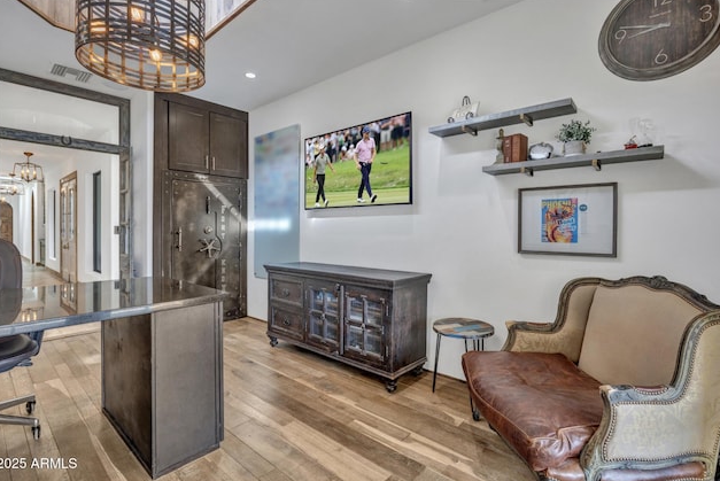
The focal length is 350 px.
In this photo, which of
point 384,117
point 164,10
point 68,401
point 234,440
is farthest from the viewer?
point 384,117

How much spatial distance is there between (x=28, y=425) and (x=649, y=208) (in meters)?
3.85

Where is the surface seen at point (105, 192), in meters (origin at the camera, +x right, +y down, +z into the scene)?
(-4.01, -0.76, 5.54)

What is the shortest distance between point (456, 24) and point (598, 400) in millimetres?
2755

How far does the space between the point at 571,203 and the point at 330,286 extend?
1.94 meters

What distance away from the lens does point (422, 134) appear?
306cm

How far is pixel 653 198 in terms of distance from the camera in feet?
6.69

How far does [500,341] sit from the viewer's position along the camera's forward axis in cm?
265

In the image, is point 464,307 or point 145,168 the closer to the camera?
point 464,307

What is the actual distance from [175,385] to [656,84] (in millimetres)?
3132

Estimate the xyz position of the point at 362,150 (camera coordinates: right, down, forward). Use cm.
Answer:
(2, -87, 341)

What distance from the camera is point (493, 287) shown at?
105 inches

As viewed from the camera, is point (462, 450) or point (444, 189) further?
point (444, 189)

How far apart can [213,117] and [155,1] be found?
10.1ft

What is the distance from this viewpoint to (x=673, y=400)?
134cm

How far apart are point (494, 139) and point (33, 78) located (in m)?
4.71

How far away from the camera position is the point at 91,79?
3805 millimetres

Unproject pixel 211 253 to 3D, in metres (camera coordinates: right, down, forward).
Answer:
(-1.90, 0.16, 4.51)

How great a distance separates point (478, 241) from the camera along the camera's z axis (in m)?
2.74

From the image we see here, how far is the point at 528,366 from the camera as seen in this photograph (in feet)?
6.15

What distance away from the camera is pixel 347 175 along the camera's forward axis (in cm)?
356

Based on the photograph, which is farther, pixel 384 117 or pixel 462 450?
pixel 384 117

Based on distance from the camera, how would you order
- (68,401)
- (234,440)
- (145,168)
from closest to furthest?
1. (234,440)
2. (68,401)
3. (145,168)
